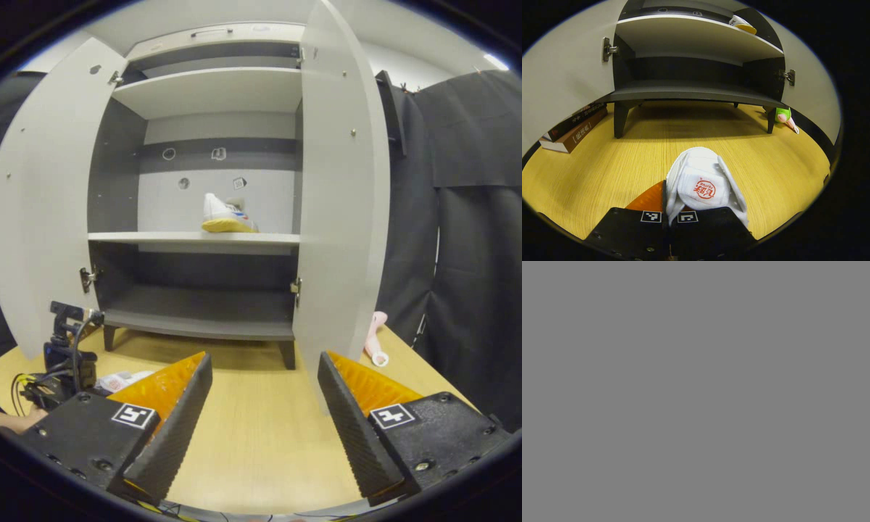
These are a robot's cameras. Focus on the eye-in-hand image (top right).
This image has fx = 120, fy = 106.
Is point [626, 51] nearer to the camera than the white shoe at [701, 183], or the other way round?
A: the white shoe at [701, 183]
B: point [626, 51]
A: the white shoe at [701, 183]
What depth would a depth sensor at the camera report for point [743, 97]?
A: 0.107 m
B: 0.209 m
B: 0.209 m
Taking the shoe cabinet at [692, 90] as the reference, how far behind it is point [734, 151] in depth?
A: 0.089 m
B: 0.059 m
B: 0.059 m
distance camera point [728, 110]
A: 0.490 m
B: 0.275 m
A: 0.490 m
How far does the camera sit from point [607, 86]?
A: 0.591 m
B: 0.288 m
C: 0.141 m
C: 0.141 m
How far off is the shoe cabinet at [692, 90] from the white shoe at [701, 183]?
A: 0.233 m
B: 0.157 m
B: 0.157 m
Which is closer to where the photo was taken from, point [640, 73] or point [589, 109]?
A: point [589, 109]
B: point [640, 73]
A: point [589, 109]
